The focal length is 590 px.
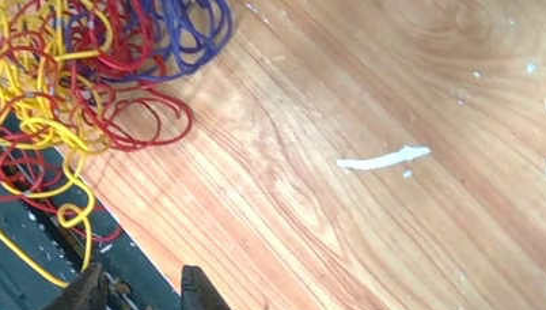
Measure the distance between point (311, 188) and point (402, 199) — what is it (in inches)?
1.39

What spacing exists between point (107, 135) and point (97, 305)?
0.510 ft

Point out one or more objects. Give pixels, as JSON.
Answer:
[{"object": "cables", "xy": [75, 44]}]

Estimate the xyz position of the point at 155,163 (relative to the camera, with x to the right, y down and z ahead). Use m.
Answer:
(-0.055, 0.004, 0.270)

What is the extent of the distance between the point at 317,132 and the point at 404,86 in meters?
0.037

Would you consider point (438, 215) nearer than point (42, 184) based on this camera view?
Yes

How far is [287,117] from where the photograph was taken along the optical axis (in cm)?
24.7

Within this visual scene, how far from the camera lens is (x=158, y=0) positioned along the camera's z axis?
24.9cm

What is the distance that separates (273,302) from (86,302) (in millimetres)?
156

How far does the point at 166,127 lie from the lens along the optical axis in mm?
267

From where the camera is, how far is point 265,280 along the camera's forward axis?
25.4cm

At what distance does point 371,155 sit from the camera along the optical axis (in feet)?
0.776

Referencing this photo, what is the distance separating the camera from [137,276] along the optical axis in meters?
0.284

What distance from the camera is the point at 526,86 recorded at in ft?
0.715

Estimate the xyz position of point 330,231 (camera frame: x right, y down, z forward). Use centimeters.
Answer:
(2.2, 3.2, 24.4)

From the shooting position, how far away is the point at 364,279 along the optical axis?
24.0cm

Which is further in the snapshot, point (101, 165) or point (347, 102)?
point (101, 165)
